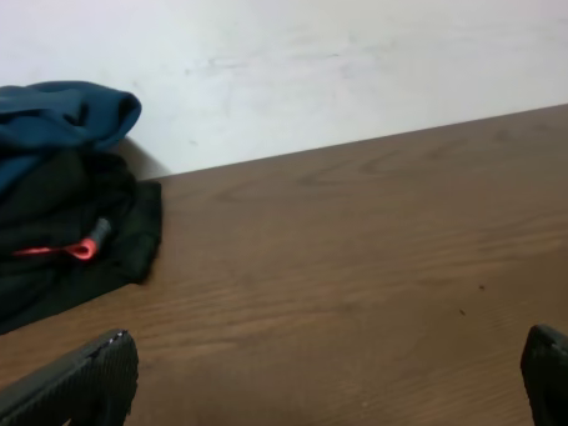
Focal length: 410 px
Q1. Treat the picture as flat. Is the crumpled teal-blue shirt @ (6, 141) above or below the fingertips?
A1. above

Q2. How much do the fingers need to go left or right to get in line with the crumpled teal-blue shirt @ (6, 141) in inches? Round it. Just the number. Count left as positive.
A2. 10

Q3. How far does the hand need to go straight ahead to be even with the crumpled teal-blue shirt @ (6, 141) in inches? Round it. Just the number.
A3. 9

